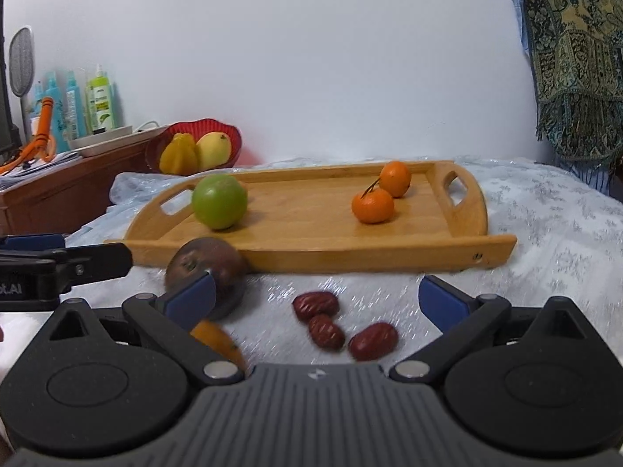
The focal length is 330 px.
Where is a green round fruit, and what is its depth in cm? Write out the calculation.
Position in the image: (219, 200)
Edge pixels: (208, 175), (231, 226)
Size in the image = √((231 − 208)² + (226 − 175)²) = 56 px
True size ≈ 5.8 cm
Depth = focal length × true size / size in the image = 330 × 5.8 / 56 = 34.2 cm
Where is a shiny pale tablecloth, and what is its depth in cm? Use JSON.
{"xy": [564, 245], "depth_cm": 23.8}
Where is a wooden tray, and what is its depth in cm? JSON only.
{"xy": [304, 257], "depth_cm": 24.6}
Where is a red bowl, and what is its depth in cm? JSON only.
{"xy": [198, 149], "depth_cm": 61.9}
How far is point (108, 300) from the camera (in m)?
0.240
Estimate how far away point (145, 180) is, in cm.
53.8
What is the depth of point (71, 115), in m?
0.627
